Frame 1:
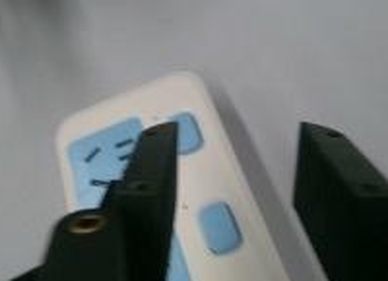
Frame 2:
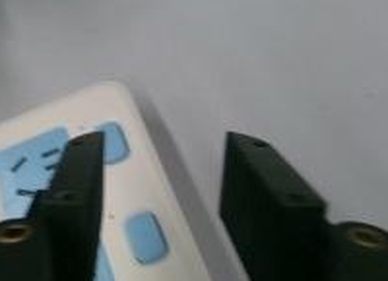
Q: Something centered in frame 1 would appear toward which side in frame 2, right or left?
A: left
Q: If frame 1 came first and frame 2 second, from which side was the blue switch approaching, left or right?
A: right
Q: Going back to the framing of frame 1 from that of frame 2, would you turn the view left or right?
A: left
